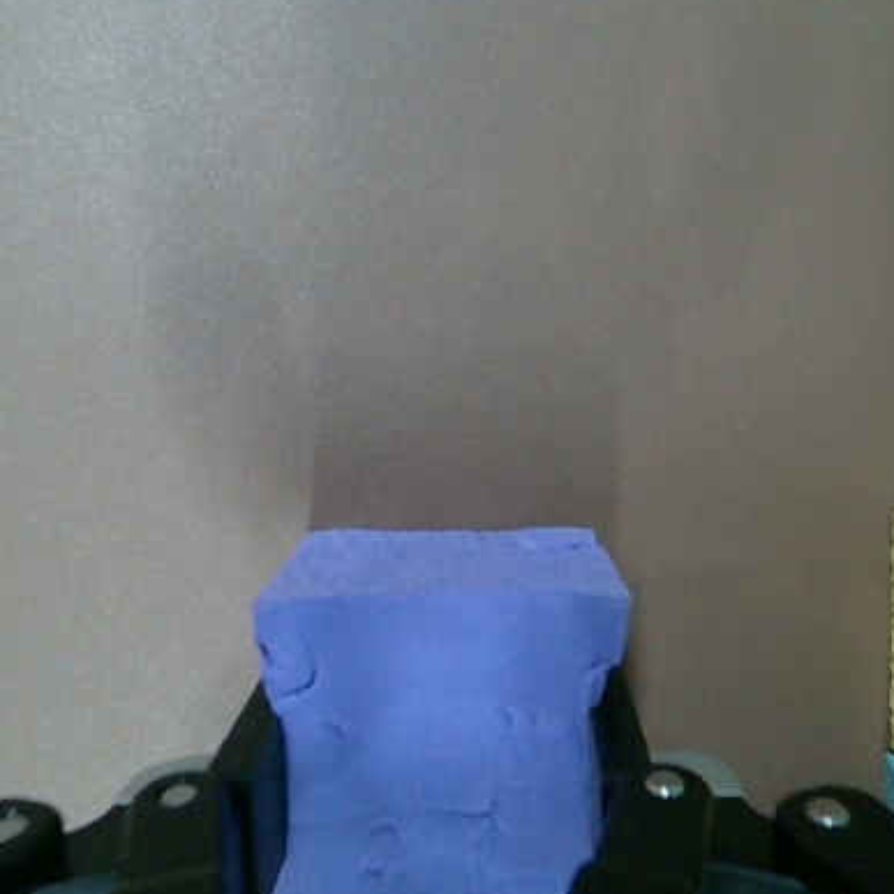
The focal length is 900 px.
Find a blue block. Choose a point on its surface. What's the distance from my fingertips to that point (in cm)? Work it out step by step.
Where the fingertips would meet: at (445, 703), depth ≈ 16.4 cm
Blue block: at (435, 661), depth ≈ 13.6 cm
Ahead = object depth - fingertip depth = 13.6 - 16.4 = -2.8 cm
Right of the fingertips ≈ 0.0 cm
Down from the fingertips ≈ -1.7 cm
Straight-line distance = √(ahead² + right² + down²) = √((-2.8)² + 0.0² + (-1.7)²) = 3.3 cm
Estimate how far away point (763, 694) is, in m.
0.210
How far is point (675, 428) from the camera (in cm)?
20.2
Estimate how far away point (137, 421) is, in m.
0.185
